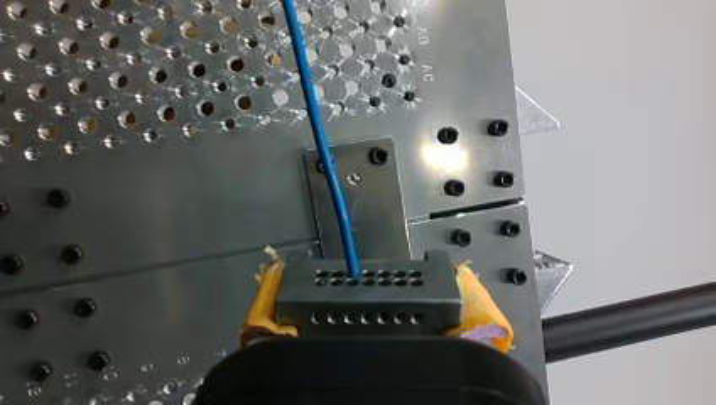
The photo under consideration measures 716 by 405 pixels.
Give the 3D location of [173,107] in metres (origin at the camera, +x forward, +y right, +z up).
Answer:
(0.268, -0.098, 0.058)

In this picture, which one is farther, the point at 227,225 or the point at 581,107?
the point at 581,107

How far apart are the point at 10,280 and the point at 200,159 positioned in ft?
0.39

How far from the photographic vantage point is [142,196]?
272 mm

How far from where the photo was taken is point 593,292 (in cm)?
35.9

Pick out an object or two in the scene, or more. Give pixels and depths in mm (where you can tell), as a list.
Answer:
- worktop [127, 210]: 272 mm
- small bolted plate [372, 203]: 284 mm
- black connector [368, 292]
- blue cable [323, 137]

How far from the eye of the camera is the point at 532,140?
33.1 cm

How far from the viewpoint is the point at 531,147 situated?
33.2cm

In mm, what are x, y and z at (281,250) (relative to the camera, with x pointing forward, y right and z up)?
(285, -44, -19)

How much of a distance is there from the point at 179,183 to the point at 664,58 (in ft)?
1.04

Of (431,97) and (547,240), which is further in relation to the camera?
(547,240)

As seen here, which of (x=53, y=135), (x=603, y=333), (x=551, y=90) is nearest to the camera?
(x=53, y=135)

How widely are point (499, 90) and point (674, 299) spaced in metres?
0.21

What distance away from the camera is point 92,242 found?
0.890ft

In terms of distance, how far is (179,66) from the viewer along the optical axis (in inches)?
10.47

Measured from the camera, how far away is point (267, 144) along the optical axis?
10.90 inches

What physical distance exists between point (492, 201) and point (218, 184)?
0.512ft

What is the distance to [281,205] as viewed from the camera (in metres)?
0.28
